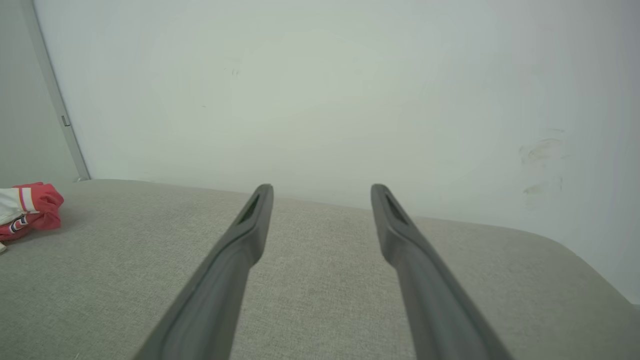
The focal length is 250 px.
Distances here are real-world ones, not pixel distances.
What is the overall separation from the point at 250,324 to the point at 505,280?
1.082 feet

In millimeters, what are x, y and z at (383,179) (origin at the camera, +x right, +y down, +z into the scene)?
(171, 4, 643)

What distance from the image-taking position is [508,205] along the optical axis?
59.2 cm

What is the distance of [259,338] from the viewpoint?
0.775 feet

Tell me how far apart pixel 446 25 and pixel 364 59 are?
0.179 metres

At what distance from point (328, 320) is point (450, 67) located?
0.547m

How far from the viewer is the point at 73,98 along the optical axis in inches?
30.78

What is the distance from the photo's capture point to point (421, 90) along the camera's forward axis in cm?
54.8

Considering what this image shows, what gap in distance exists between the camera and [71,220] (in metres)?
0.407

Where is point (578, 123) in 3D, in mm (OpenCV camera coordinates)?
(566, -118, 497)

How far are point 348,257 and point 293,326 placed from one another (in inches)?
4.85

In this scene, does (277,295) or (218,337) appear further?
(277,295)

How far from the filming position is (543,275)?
0.332 metres

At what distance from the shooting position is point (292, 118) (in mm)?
638

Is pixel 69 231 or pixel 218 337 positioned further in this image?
pixel 69 231

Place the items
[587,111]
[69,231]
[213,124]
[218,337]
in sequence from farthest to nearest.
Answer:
[213,124] > [587,111] > [69,231] > [218,337]

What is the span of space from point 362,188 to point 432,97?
28.0 centimetres

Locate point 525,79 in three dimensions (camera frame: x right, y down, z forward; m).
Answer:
(0.438, -0.208, 0.495)

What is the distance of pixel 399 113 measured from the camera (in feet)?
1.891

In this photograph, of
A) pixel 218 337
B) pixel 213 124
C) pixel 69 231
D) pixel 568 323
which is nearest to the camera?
pixel 218 337

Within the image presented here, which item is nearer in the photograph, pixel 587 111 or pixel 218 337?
pixel 218 337

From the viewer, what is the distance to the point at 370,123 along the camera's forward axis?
59.9cm

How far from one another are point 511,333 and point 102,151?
1163mm
